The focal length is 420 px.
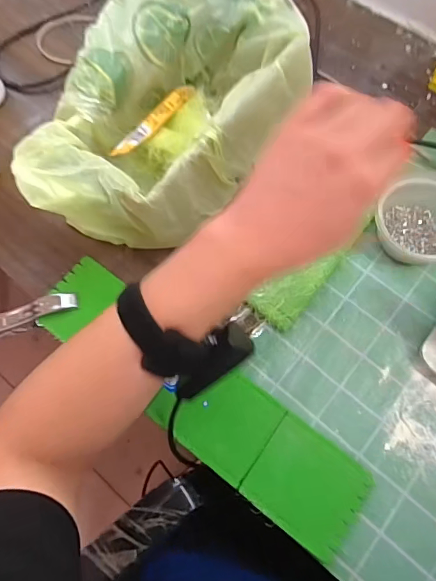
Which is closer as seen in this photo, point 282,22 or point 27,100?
point 282,22

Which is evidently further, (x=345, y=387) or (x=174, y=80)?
(x=174, y=80)

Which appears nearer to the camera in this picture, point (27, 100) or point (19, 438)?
point (19, 438)

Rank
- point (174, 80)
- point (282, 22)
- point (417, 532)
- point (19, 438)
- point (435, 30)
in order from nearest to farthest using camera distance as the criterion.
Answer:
point (19, 438) → point (417, 532) → point (282, 22) → point (174, 80) → point (435, 30)

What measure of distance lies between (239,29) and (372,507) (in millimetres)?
486

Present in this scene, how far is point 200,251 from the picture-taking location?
0.939 feet

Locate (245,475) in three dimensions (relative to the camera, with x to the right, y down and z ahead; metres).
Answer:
(0.024, 0.160, 0.376)

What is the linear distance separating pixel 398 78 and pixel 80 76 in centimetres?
39.2

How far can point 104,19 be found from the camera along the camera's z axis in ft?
1.379

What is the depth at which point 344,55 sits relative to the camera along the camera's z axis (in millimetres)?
544

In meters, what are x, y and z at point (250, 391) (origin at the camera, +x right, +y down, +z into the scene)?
(0.031, 0.093, 0.396)

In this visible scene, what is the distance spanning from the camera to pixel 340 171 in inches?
9.92

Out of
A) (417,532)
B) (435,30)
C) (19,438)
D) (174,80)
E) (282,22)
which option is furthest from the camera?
(435,30)

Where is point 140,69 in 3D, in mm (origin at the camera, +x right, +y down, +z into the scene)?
(-77, -223, 416)

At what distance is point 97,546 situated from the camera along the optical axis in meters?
0.417

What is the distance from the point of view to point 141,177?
0.398 m

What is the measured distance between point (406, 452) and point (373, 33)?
21.03 inches

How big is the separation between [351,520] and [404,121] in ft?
1.043

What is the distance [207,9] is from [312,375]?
382 millimetres

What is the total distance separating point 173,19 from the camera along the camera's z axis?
42.4 cm

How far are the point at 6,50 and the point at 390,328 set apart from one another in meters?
0.612

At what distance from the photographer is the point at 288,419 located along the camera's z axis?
38.5cm

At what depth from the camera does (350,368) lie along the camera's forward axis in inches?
16.10
